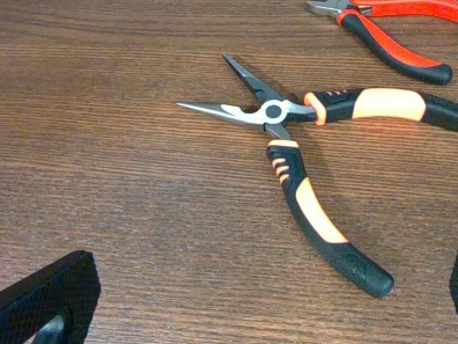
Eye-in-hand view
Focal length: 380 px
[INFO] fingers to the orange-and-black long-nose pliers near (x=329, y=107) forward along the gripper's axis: 12.5 cm.
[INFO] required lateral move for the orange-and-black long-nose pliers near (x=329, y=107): Right.
